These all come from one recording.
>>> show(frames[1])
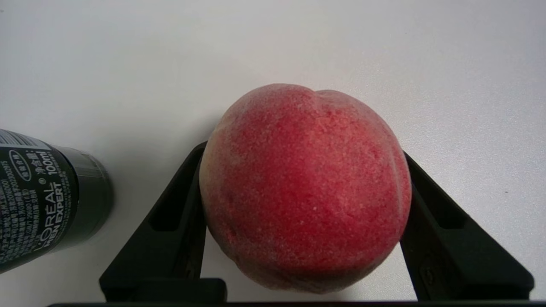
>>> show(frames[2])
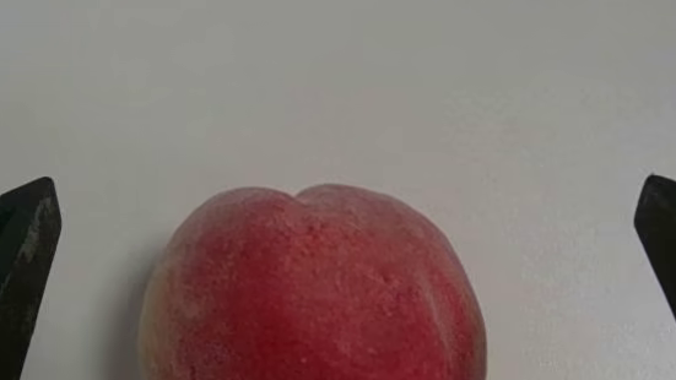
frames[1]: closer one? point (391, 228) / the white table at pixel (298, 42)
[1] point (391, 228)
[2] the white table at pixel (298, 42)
1
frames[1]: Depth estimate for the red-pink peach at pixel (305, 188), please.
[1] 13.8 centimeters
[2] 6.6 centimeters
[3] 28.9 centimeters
2
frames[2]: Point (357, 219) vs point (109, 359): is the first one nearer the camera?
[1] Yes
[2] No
1
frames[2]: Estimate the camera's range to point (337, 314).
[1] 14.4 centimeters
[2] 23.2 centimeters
1
